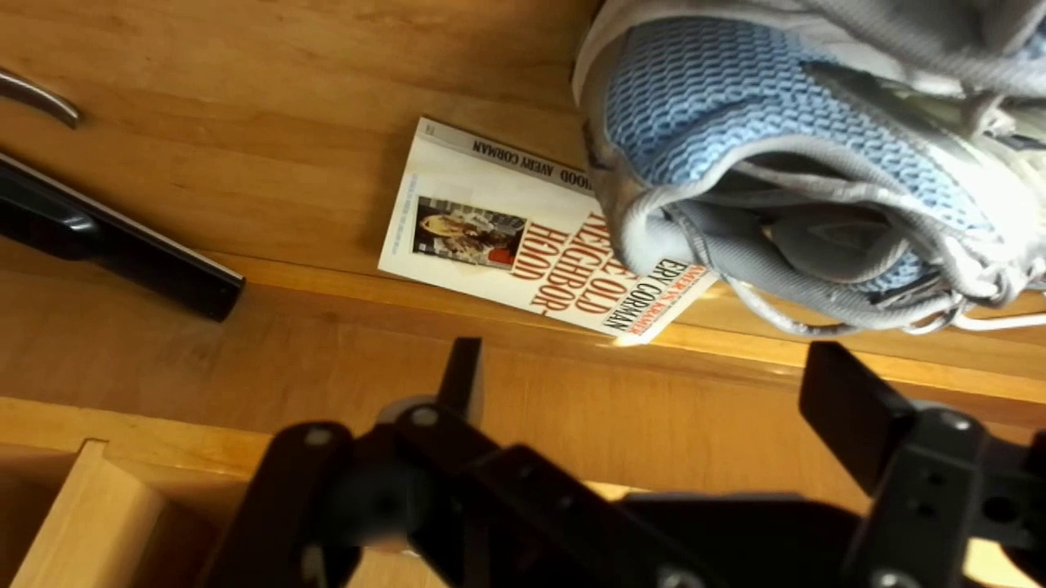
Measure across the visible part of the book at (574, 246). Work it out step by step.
Real size ~ 17.7 cm
Edges: (398, 192), (707, 287)
Size in the image = sqrt((707 - 398)**2 + (287 - 192)**2) = 323 px
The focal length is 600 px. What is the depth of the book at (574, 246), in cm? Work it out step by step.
Depth = focal length * real size / size in the image = 600 * 17.7 / 323 = 32.9 cm
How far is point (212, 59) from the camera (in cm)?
26.5
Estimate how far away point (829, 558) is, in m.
0.083
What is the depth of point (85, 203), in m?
0.342
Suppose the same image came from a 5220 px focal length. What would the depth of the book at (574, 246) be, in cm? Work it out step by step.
Depth = focal length * real size / size in the image = 5220 * 17.7 / 323 = 286.0 cm
